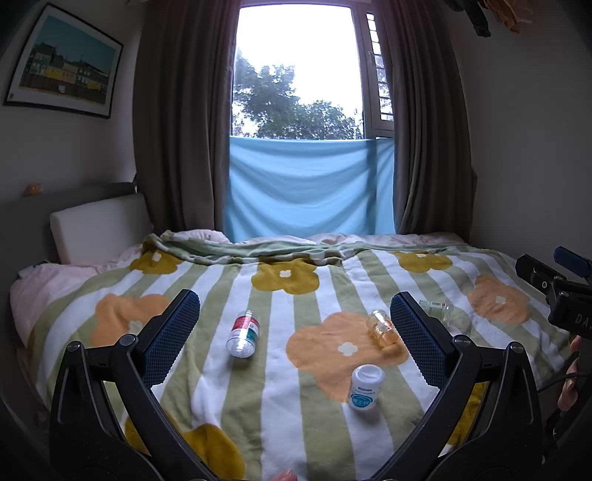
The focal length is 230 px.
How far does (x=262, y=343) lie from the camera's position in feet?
1.71

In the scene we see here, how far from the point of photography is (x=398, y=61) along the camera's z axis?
36.95 inches

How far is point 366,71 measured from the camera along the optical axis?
3.736 ft

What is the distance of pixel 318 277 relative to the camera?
0.83 metres

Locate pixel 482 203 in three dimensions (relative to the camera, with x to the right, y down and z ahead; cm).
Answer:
(111.3, -18.6, 101.6)

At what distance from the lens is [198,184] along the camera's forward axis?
105.1cm

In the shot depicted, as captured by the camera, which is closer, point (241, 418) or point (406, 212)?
point (241, 418)

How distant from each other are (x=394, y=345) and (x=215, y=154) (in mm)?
1133

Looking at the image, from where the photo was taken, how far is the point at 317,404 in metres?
0.34

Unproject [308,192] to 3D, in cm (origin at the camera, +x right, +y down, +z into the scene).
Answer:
(7.6, -25.2, 134.3)

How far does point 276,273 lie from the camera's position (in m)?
0.87

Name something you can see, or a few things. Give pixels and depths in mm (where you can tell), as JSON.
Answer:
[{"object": "red-and-teal labelled bottle", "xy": [243, 333], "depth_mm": 485}, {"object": "cup", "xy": [381, 328], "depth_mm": 500}, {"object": "pillow", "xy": [96, 226]}, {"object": "striped blanket", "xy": [285, 389], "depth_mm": 385}]

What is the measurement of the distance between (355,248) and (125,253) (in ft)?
3.53

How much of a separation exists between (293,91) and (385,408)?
1504mm

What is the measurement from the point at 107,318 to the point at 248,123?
3.993 feet

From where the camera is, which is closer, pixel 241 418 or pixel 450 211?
pixel 241 418

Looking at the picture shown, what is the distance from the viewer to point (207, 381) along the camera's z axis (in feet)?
1.27

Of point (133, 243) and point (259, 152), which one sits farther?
point (259, 152)
